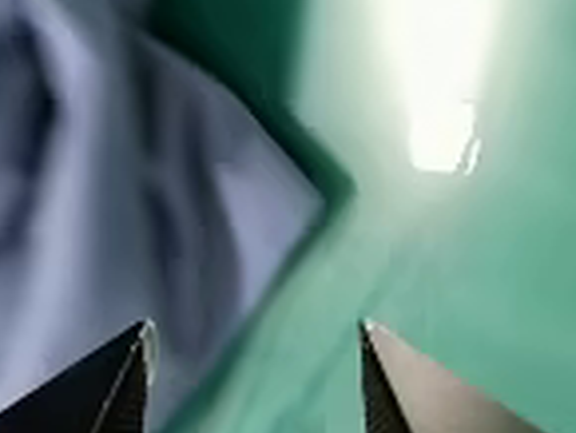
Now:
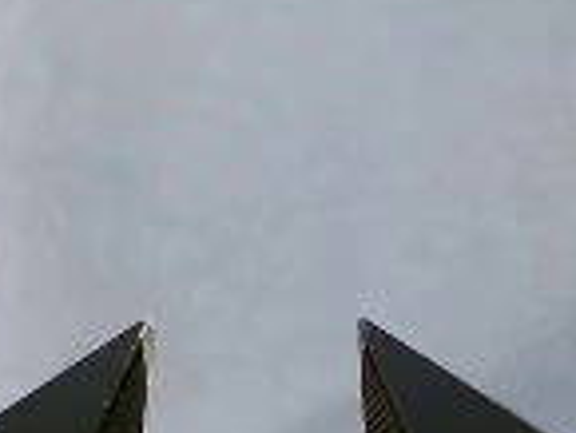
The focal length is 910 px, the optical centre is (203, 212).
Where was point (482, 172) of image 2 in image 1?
out of view
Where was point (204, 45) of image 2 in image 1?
out of view
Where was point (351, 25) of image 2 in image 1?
out of view
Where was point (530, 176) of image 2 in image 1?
out of view
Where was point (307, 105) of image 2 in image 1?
out of view
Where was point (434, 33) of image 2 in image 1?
out of view
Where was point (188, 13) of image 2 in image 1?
out of view
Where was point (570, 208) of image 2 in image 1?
out of view
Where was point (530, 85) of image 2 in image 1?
out of view
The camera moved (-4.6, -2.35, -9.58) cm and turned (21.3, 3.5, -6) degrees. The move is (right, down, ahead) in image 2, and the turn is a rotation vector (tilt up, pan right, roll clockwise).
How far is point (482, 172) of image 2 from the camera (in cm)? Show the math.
In image 1: out of view, so can't triangulate
Estimated depth ~ 29.7 cm
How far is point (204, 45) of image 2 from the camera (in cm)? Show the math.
In image 1: out of view, so can't triangulate
Estimated depth ~ 34.4 cm
